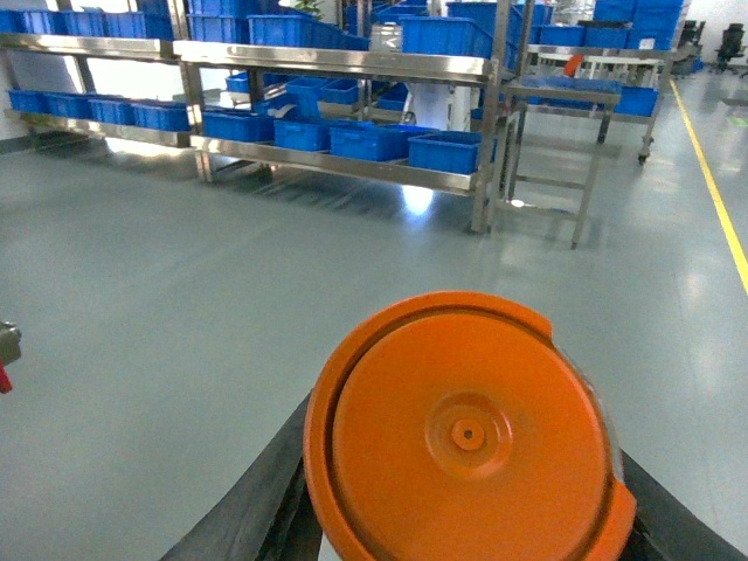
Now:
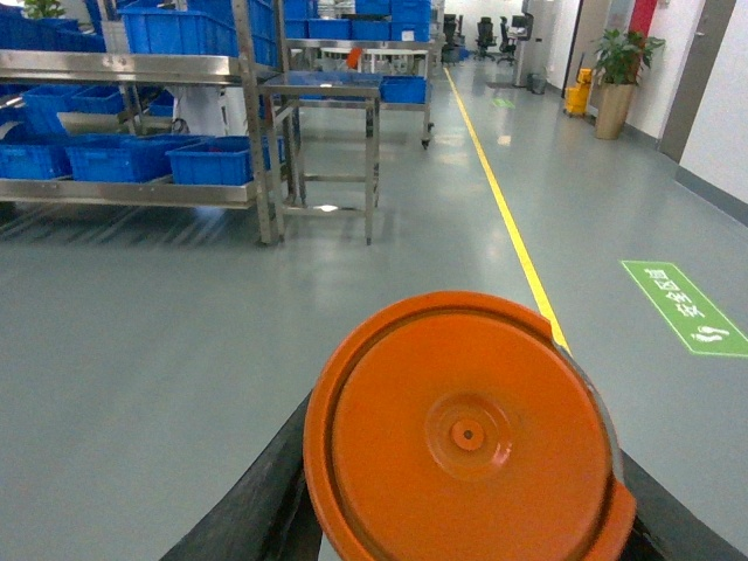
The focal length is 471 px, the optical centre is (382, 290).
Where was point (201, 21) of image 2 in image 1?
[467, 26]
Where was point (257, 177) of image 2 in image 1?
[481, 169]
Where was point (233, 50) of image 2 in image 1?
[485, 53]
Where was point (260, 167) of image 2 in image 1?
[485, 161]
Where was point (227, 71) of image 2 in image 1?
[479, 71]
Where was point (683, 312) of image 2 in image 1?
out of view
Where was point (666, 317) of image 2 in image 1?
out of view
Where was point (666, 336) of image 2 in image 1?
out of view
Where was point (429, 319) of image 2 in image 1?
moved
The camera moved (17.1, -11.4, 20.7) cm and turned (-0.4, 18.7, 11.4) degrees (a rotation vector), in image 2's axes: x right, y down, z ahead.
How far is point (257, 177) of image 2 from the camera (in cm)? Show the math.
In image 1: (481, 169)
Lens distortion: small
Corrected for the turn = (481, 169) rotated by (0.4, -18.7, -11.4) degrees = (301, 164)
Shift in x = 301 - 257 = 44 px
Pixels from centre = 301 - 382 = -81 px
Depth = (focal length × move right - pixels from centre × move ahead) / shift = (471 × 17.1 - (-81) × 20.7) / 44 = (8054.1 - (-1676.7)) / 44 = 9730.8 / 44 = 221.2 cm
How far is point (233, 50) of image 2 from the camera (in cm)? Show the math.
In image 1: (485, 53)
Lens distortion: small
Corrected for the turn = (485, 53) rotated by (0.4, -18.7, -11.4) degrees = (281, 49)
Shift in x = 281 - 233 = 48 px
Pixels from centre = 281 - 382 = -101 px
Depth = (focal length × move right - pixels from centre × move ahead) / shift = (471 × 17.1 - (-101) × 20.7) / 48 = (8054.1 - (-2090.7)) / 48 = 10144.8 / 48 = 211.3 cm
